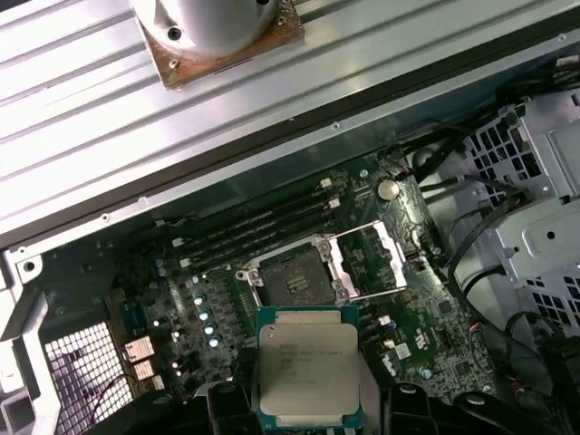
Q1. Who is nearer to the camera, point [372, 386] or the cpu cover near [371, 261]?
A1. point [372, 386]

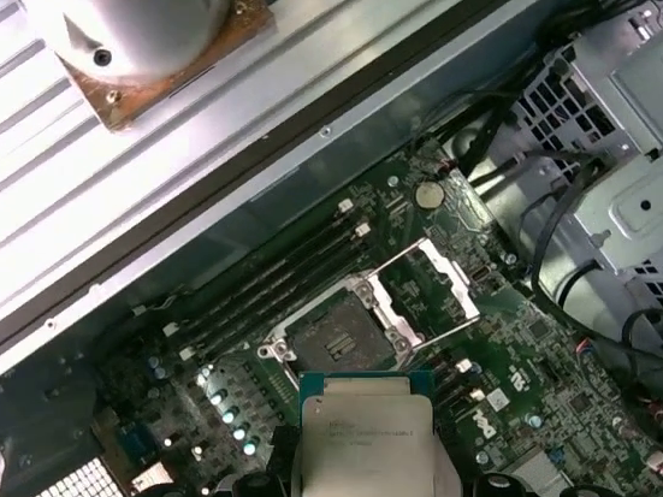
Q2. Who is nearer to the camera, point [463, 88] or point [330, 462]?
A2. point [330, 462]

